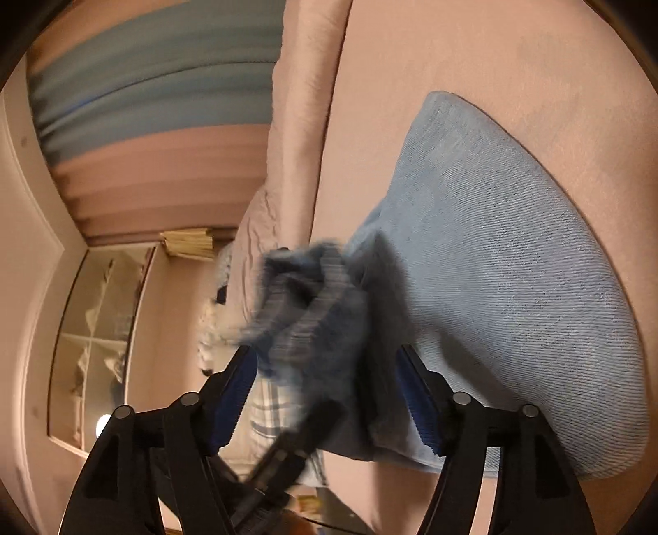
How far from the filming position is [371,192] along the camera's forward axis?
23.2 centimetres

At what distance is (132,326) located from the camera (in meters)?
1.241

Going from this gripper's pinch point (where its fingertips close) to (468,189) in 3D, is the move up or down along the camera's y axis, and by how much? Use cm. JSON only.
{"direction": "up", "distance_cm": 8.1}

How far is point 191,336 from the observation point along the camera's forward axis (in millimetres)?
1563

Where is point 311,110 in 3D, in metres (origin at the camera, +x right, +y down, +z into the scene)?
(-0.039, -0.347, 0.440)

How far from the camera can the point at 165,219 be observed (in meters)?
1.492

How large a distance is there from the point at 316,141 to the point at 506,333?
535 mm

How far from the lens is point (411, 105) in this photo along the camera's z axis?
14.7cm

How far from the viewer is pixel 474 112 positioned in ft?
0.299

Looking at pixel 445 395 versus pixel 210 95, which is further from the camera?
pixel 210 95

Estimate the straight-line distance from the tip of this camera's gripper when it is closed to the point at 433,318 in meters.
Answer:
0.061

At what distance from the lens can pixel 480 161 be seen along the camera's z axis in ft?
0.316

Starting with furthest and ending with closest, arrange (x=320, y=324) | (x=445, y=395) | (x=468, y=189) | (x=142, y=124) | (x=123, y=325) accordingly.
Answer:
(x=123, y=325) > (x=142, y=124) > (x=320, y=324) > (x=468, y=189) > (x=445, y=395)

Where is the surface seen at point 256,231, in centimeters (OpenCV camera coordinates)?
(-35.5, -23.1, 117.2)

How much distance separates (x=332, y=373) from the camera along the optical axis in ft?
0.474

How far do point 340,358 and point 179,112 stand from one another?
4.847 feet

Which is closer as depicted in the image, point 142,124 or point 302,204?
point 302,204

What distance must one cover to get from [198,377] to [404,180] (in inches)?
68.92

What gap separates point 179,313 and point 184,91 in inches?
57.39

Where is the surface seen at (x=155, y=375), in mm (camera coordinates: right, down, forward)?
(-1195, 656, 1355)

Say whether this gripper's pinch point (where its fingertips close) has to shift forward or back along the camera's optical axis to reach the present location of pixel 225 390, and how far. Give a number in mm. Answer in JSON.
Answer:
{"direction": "back", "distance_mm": 50}

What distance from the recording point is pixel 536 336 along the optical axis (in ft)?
0.232

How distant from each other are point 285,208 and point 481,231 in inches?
23.82

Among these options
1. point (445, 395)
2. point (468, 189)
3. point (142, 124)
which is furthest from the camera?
point (142, 124)

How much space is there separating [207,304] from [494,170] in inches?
67.93

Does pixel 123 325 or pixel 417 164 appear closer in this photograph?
pixel 417 164

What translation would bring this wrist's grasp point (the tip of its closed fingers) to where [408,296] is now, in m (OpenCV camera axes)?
(0.051, -0.025, 0.035)
